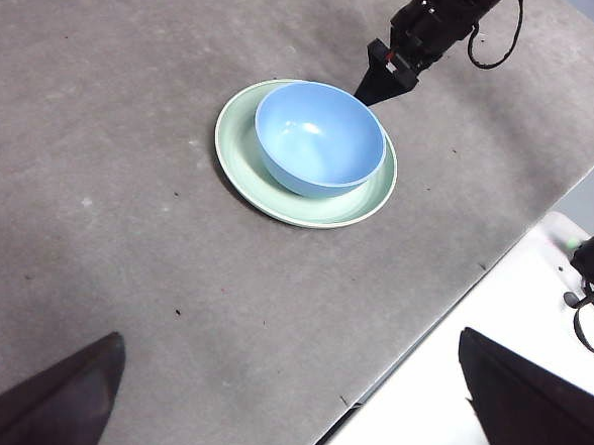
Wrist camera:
### Which way in the frame, right or left, does the bowl at (x=320, y=136) need to be nudged to align with the gripper?
left

### which way should the gripper go, right or left, to give the green plate at (x=237, y=143) more room?
right

